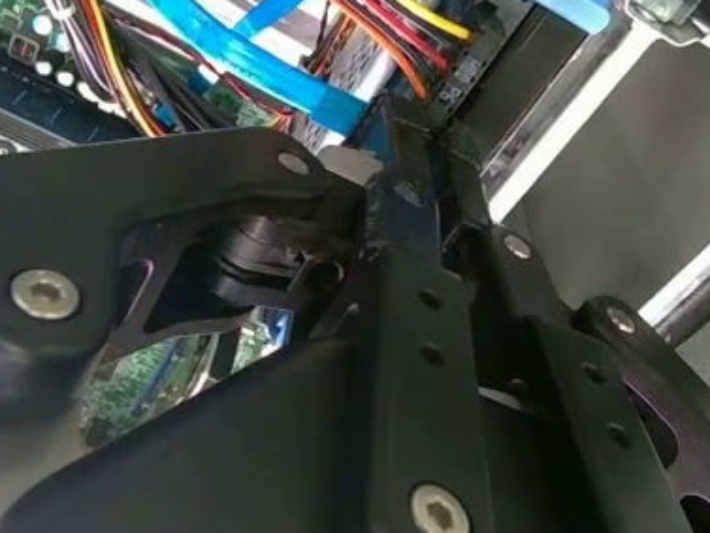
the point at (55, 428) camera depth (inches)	3
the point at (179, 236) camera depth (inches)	4
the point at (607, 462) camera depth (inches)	3
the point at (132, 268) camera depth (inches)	4
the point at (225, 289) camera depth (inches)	4
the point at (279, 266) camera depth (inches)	4
